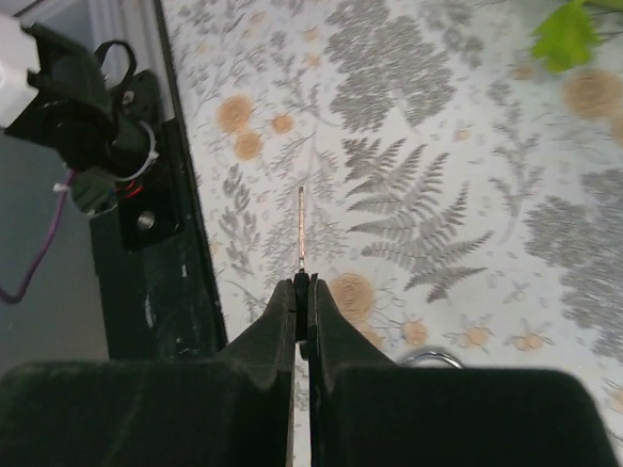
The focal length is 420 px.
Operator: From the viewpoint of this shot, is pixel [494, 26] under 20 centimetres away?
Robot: nope
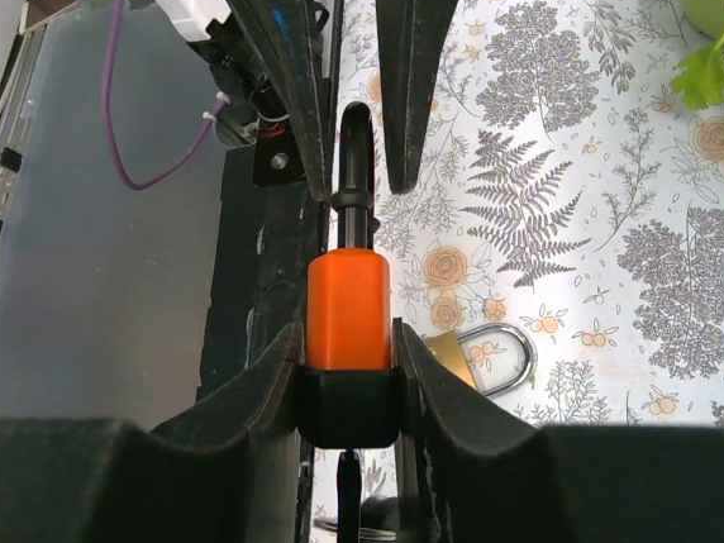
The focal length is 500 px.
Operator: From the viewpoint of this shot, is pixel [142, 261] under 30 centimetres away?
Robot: nope
